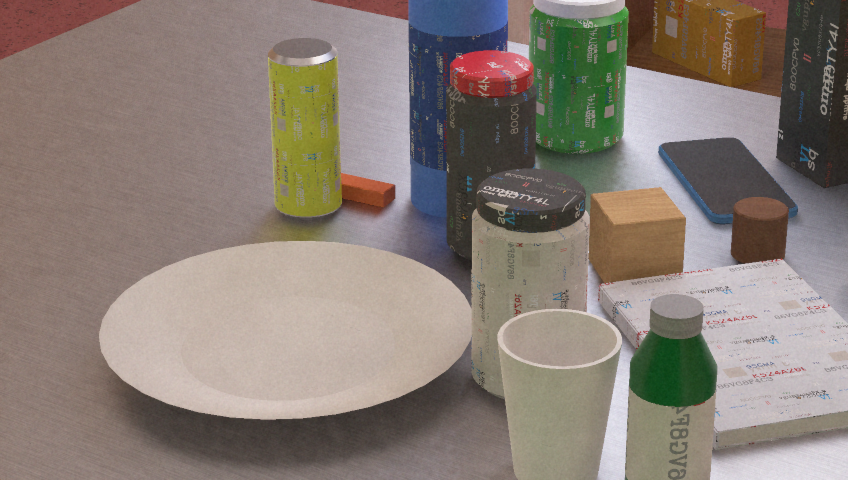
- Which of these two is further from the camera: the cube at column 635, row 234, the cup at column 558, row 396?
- the cube
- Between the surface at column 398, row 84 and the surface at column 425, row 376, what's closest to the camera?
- the surface at column 425, row 376
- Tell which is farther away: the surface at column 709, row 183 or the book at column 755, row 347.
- the surface at column 709, row 183
